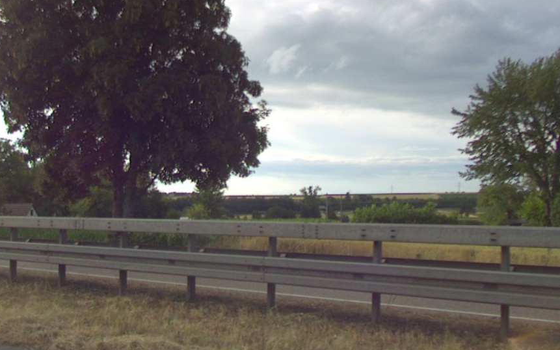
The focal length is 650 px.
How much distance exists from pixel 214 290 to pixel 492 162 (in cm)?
4888

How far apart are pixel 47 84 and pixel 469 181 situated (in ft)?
139

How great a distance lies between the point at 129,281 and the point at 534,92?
166ft

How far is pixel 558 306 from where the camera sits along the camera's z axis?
21.5 ft

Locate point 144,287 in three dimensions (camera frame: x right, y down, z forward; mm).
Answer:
(-2186, 1776, 10284)

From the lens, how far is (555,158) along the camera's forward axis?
174 feet

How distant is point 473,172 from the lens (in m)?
59.2

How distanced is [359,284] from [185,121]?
16056 millimetres

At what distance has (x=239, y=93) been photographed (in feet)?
84.7

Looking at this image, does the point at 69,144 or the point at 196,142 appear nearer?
the point at 196,142

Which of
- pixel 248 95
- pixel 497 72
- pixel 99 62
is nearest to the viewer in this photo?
pixel 99 62

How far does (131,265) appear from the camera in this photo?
8986 millimetres

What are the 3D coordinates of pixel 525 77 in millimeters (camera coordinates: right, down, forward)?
(20115, -7965, 60283)

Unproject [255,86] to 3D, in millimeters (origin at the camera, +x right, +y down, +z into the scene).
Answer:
(-1055, -3458, 26696)

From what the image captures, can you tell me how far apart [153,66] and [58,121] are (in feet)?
20.6

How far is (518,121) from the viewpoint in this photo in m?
54.8

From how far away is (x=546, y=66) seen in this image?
56.3m

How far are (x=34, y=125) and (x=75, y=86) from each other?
2801mm

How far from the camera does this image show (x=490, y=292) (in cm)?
680

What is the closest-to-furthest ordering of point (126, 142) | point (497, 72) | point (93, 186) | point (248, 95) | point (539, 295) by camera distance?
point (539, 295) < point (126, 142) < point (248, 95) < point (93, 186) < point (497, 72)

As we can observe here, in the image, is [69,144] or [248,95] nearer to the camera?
[69,144]

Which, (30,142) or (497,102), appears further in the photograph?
(497,102)

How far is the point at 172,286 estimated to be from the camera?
10221mm
